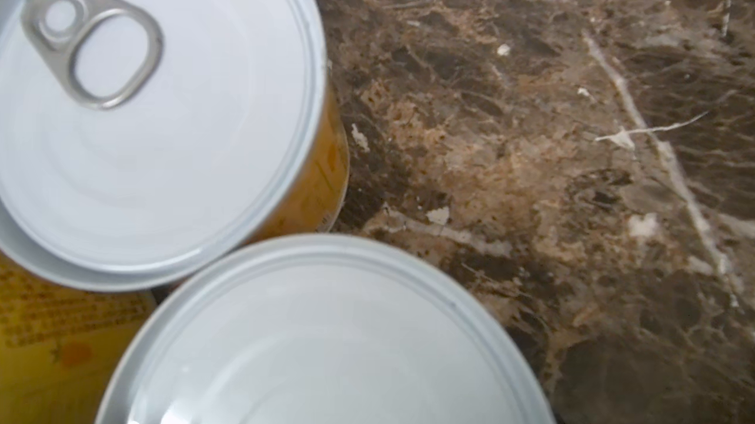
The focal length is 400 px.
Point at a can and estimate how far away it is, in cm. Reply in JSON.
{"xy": [325, 411], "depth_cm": 6.3}
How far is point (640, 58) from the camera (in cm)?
13.0
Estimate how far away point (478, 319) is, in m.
0.063
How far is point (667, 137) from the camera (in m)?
0.125
